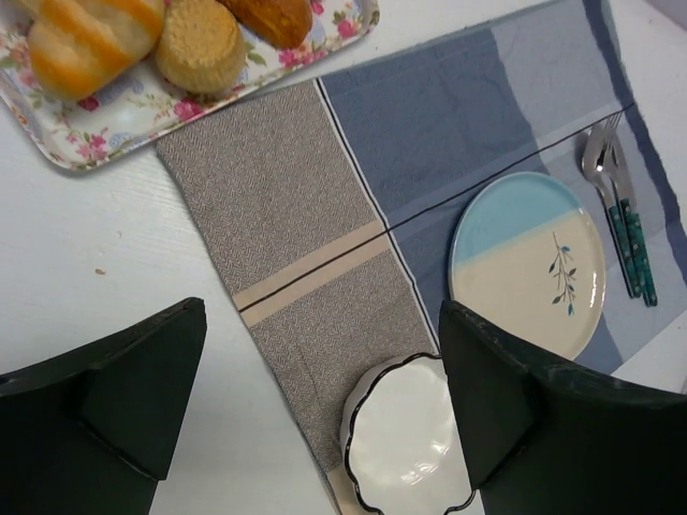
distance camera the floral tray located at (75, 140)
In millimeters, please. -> Roughly 293 mm from the viewpoint.
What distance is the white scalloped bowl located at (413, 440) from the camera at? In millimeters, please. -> The white scalloped bowl located at (413, 440) sits about 376 mm away.
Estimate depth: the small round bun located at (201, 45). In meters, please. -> Maybe 0.290 m.
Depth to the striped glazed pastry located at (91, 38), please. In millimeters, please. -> I'd say 250 mm.
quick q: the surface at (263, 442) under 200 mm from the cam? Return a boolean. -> false
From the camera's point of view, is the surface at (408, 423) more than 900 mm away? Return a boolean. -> false
